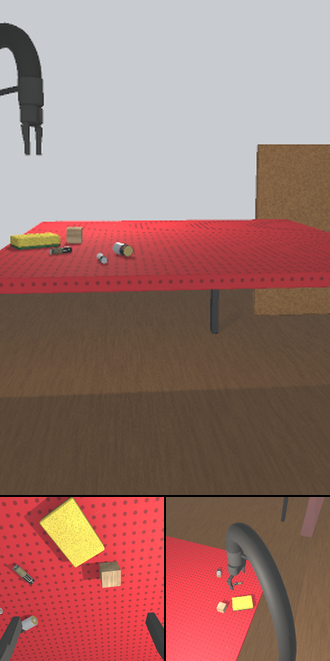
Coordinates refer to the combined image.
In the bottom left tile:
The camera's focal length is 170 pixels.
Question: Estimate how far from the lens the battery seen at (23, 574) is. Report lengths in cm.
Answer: Approx. 36.3 centimetres

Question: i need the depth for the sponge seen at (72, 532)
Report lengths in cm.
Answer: Approx. 30.3 centimetres

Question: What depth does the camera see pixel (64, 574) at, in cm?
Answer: Approx. 38.1 centimetres

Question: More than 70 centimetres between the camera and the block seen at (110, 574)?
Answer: No

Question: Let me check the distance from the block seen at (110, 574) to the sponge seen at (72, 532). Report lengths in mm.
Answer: Approx. 109 millimetres

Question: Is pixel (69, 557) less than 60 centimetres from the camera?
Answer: Yes

